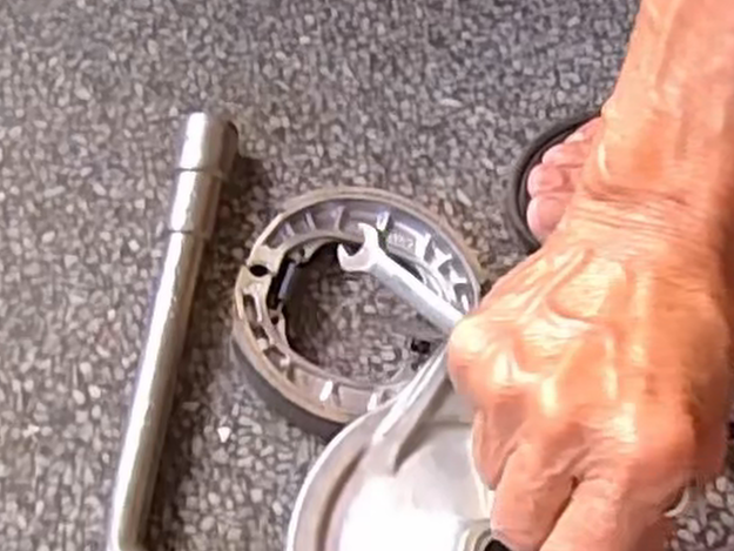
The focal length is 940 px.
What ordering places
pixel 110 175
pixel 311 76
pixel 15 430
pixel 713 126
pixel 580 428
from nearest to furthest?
pixel 580 428 → pixel 713 126 → pixel 15 430 → pixel 110 175 → pixel 311 76

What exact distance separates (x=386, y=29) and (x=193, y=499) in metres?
0.253

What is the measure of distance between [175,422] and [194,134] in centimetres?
12.4

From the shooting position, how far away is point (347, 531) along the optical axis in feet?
1.079

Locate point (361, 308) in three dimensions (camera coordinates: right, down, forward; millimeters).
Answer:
(-4, 14, 410)

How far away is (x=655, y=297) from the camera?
10.97 inches

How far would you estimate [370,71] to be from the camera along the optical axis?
1.529 feet

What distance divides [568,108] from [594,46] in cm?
4.6

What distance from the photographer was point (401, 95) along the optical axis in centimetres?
46.3

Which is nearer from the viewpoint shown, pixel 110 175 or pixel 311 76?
pixel 110 175

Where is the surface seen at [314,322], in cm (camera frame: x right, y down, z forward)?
(-2.4, 2.0, 40.6)

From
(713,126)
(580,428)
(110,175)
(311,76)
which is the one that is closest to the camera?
(580,428)

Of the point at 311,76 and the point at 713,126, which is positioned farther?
the point at 311,76

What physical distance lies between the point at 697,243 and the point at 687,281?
0.012 meters

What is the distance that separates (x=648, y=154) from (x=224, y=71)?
230 mm

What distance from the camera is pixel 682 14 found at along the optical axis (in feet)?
0.947

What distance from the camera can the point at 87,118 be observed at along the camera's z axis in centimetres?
42.7

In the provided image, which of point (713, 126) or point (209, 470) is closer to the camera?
point (713, 126)

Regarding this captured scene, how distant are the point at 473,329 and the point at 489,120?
0.662 feet

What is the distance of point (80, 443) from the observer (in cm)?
36.6

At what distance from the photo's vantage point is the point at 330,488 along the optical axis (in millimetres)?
334

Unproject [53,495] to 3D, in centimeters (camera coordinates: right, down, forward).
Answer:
(-12.1, 8.5, 35.7)

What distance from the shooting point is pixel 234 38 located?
0.459 m
